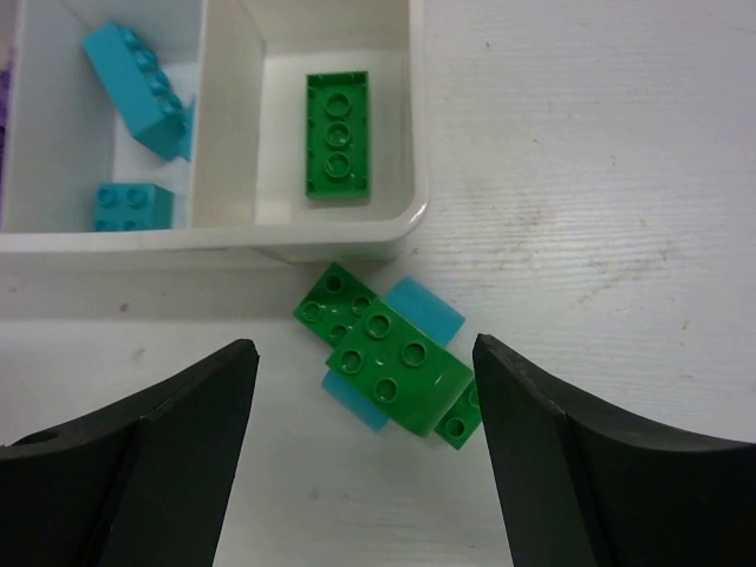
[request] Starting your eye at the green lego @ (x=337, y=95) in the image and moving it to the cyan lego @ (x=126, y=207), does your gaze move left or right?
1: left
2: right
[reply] 1: left
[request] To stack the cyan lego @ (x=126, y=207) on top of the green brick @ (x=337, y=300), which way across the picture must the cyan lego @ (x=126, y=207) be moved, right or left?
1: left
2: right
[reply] 2: right
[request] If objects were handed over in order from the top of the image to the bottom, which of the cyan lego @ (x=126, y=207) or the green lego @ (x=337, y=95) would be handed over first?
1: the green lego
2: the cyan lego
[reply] 1: the green lego
